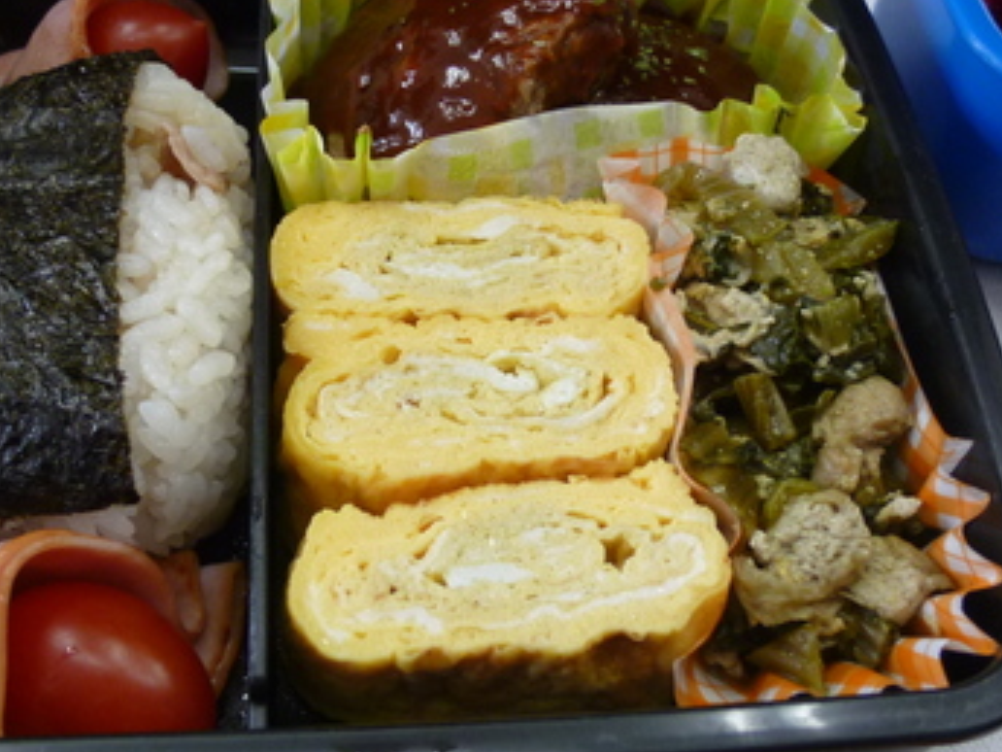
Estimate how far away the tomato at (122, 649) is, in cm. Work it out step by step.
Edges: (5, 691), (216, 691)
Actual span ≈ 2.8 cm
Apparent span = 216 − 5 = 211 px
Focal length ≈ 1290 px
Distance from the camera = focal length × actual span ÷ apparent span = 1290 × 2.8 ÷ 211 = 17.1 cm
